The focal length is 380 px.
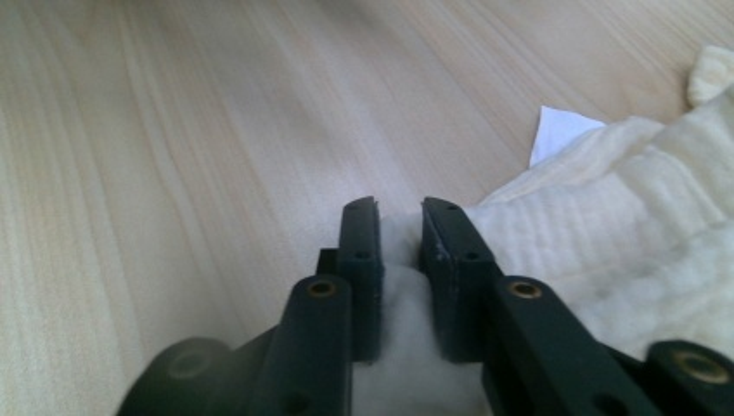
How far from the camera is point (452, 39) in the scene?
0.502 feet

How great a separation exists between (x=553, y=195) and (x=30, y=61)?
18.7 cm

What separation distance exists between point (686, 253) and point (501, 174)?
54 millimetres

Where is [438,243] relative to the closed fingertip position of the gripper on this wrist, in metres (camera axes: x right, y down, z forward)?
(0.007, -0.001, -0.030)

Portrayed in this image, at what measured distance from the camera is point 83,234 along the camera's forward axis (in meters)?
0.113

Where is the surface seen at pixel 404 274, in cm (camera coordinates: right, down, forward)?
(0.9, 1.6, 8.9)

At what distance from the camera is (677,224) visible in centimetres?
10.6

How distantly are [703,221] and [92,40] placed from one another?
8.48 inches

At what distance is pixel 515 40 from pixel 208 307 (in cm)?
15.2

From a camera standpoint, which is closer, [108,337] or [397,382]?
[397,382]

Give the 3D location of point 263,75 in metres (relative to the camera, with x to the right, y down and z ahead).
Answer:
(-0.038, -0.050, 0.141)

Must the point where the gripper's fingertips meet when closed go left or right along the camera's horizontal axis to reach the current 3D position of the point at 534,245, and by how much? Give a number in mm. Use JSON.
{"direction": "right", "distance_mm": 33}

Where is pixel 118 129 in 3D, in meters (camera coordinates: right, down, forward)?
(-0.085, -0.028, 0.129)

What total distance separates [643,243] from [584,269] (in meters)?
0.027

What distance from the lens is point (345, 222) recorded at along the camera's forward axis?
0.086 m

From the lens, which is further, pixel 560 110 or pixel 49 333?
pixel 560 110

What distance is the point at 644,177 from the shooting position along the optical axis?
4.12 inches

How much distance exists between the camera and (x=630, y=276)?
88mm

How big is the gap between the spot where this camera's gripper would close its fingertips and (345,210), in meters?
0.026

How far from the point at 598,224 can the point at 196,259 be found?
11.6 centimetres

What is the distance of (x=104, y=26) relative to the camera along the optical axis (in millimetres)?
148

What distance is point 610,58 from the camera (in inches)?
5.97

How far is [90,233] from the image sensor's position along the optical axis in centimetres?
11.3

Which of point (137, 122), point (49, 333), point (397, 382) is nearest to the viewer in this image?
point (397, 382)

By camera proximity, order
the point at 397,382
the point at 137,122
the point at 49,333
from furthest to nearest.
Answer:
the point at 137,122
the point at 49,333
the point at 397,382

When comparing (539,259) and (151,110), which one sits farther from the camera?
(151,110)

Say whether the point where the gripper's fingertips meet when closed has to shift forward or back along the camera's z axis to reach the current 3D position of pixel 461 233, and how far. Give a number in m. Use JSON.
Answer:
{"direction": "back", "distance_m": 0.031}
